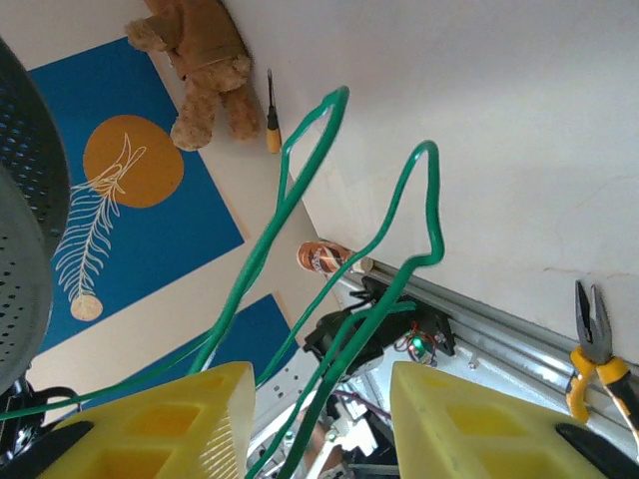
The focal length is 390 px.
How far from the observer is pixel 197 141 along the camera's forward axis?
63.6cm

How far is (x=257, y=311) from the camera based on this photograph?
828 millimetres

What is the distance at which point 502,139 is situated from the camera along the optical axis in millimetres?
280

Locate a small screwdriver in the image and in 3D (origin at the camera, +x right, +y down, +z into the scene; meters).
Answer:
(272,125), at (-0.076, -0.191, 0.656)

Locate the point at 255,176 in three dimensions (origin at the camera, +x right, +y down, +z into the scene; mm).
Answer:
(-123, -125, 775)

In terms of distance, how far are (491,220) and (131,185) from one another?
605 millimetres

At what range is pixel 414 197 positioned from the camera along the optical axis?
41.4 cm

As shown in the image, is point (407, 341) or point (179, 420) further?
point (407, 341)

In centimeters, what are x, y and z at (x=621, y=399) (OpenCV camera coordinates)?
(22.5, 11.9, 28.8)

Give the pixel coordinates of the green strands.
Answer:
(300, 190)

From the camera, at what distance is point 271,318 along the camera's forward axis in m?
0.844

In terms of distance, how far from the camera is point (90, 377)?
0.718 meters

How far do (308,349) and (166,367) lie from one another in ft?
1.219

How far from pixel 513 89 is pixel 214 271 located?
64.1cm

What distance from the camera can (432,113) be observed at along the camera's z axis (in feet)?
1.080

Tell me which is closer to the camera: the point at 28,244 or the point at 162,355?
the point at 28,244

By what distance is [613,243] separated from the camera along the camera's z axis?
245mm

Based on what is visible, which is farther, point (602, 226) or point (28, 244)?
point (602, 226)

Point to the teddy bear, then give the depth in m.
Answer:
(200,60), 0.585 m

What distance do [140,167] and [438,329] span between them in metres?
0.563
